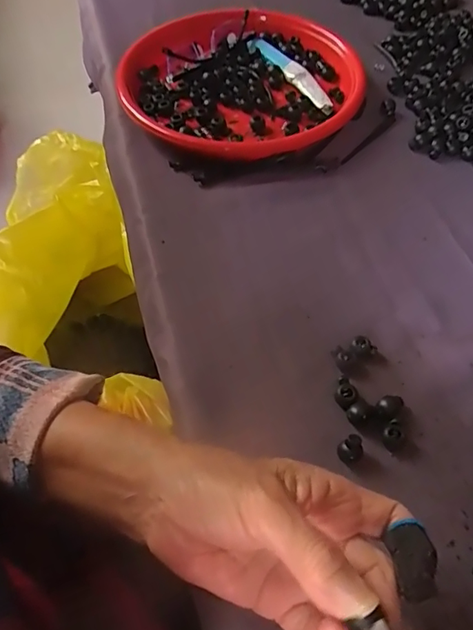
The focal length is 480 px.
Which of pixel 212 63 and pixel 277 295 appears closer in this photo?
pixel 277 295

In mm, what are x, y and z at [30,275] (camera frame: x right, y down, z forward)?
(-242, -47, 567)

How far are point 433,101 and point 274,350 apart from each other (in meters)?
0.356

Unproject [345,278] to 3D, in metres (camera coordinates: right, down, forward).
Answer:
(0.090, -0.030, 0.399)

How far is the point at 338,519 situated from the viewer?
23.1cm

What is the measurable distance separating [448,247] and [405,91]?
0.232m

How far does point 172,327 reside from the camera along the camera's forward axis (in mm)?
376

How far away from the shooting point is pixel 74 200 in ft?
1.928

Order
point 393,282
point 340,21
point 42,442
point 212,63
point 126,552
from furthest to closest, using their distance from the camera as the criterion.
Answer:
point 340,21 > point 212,63 > point 393,282 > point 126,552 > point 42,442

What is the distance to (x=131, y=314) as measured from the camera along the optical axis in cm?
80.4

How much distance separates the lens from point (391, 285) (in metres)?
0.395

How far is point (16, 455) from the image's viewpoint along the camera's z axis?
265mm

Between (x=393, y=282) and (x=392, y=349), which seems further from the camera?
(x=393, y=282)

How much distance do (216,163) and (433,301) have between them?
9.24 inches

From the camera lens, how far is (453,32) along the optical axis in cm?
60.8

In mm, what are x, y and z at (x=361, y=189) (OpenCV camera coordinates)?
(121, -121, 465)

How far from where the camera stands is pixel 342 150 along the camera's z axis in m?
0.492

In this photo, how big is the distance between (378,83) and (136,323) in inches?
20.00

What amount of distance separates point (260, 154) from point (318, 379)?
238 millimetres

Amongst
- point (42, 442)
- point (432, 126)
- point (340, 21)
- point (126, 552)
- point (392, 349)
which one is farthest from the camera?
point (340, 21)

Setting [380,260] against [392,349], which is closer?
[392,349]

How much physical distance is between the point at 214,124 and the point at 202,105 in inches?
1.53

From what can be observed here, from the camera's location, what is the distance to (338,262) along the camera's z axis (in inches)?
16.10
